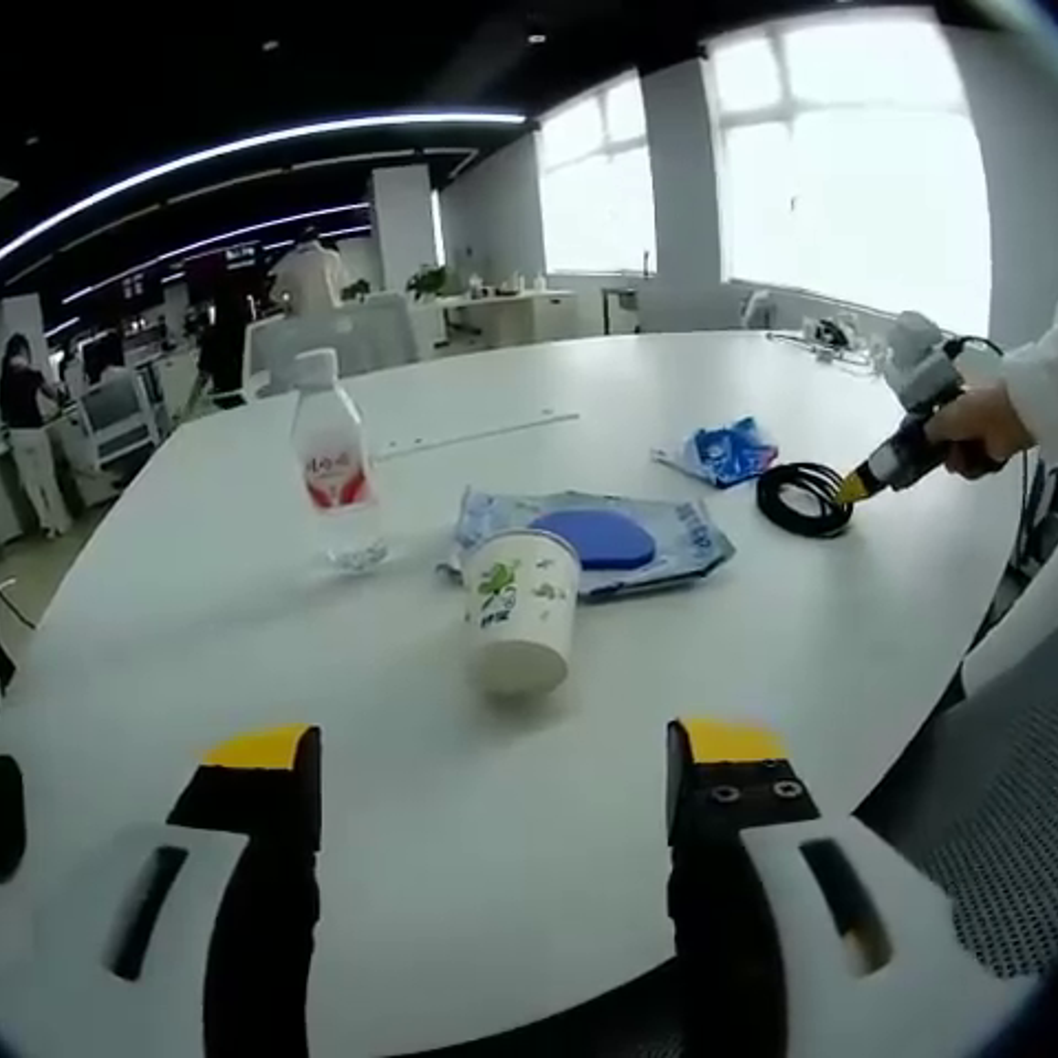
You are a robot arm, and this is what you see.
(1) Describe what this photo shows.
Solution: A gripper with yellow tips reaches over a white table in an open office. On the table are a clear bottle, a paper cup, a flat blue object on a wipes-like packet, a small blue packet and a coil of black cable. At the right, someone's hand holds another device with a yellow tip near the coil, and other people can be seen in the background.
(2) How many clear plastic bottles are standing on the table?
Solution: One bottle.
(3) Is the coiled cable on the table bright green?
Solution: No, it's black.
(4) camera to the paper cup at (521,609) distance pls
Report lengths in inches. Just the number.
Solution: 9.2
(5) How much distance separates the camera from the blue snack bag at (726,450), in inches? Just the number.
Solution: 18.6
